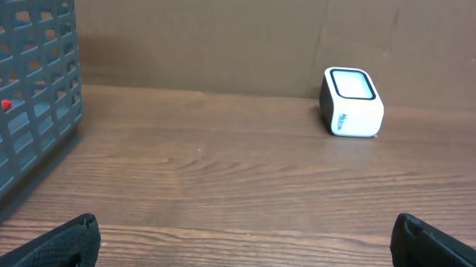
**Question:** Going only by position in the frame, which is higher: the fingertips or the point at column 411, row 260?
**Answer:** the fingertips

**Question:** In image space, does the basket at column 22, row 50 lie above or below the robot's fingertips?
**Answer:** above

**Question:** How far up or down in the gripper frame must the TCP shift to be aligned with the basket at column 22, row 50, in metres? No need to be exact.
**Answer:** up by 0.02

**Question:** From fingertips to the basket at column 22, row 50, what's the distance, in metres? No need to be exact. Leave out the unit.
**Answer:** 0.31

